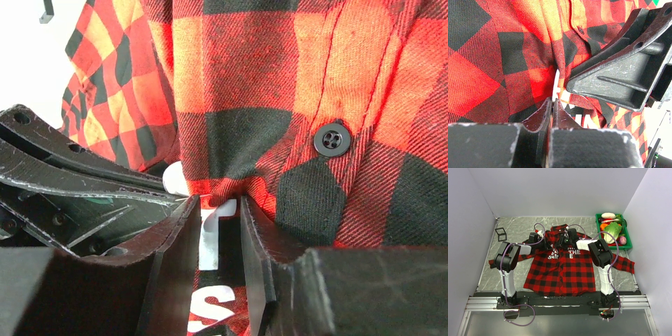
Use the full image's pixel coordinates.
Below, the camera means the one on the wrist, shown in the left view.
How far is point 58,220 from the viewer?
164mm

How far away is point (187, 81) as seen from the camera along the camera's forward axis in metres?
0.112

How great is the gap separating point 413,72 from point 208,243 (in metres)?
0.114

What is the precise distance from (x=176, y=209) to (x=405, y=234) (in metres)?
0.085

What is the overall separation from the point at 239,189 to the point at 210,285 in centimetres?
5.7

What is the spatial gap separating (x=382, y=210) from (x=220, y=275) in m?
0.091

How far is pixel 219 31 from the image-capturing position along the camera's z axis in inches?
3.89

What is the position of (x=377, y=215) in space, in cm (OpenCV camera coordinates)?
(4.6, 1.5, 8.6)

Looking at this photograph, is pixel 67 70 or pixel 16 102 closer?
pixel 67 70

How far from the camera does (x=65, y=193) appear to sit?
14.7 cm

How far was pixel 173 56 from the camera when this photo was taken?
0.384 ft

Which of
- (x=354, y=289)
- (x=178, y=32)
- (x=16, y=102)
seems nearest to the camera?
(x=354, y=289)

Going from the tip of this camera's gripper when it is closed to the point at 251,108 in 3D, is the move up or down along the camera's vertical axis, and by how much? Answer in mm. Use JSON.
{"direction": "up", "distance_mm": 42}

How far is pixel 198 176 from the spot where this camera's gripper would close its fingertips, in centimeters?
2.1

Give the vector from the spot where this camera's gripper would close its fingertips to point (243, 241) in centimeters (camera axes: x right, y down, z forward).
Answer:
(1.1, 1.6, -2.2)

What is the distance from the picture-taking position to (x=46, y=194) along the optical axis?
16.0 cm

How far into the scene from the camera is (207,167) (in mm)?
132

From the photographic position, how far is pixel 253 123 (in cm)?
11.6

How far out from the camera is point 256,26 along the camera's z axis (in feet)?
0.322

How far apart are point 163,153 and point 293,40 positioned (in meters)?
0.133

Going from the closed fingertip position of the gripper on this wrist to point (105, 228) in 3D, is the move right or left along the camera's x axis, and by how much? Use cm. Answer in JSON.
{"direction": "left", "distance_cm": 7.3}

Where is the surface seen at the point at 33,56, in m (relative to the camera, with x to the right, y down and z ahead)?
(-0.372, -0.207, 0.517)

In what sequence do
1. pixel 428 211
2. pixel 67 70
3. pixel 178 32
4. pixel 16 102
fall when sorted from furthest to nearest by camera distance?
pixel 16 102 → pixel 67 70 → pixel 178 32 → pixel 428 211

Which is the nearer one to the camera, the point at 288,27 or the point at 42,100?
the point at 288,27

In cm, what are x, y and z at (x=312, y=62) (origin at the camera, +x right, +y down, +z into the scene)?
(2.9, -3.6, 9.5)

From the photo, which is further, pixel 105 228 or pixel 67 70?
pixel 67 70

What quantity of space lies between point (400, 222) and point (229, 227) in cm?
8.1
